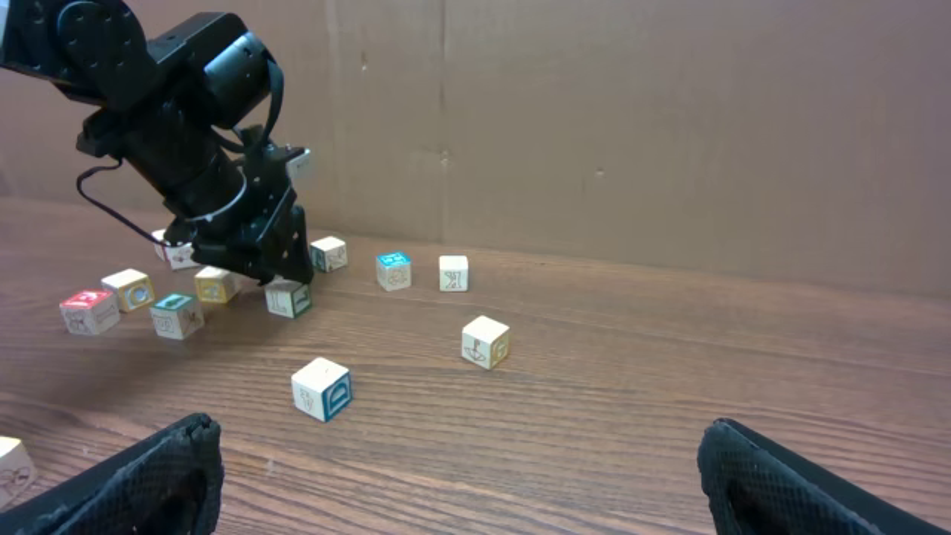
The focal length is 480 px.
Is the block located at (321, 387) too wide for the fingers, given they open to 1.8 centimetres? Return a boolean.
True
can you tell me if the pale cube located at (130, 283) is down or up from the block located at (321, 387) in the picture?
Up.
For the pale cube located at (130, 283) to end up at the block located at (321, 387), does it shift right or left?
Right.
